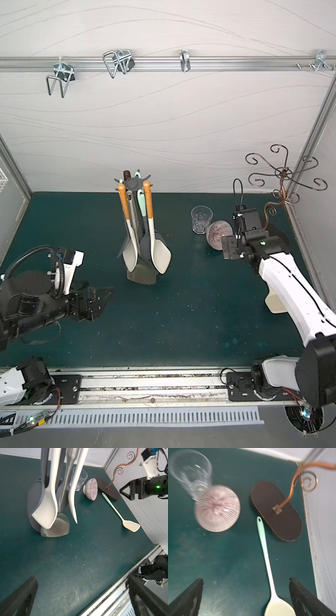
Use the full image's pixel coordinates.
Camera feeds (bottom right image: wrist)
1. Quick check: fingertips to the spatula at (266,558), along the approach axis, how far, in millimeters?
Approximately 154mm
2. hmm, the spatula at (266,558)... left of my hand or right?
Right
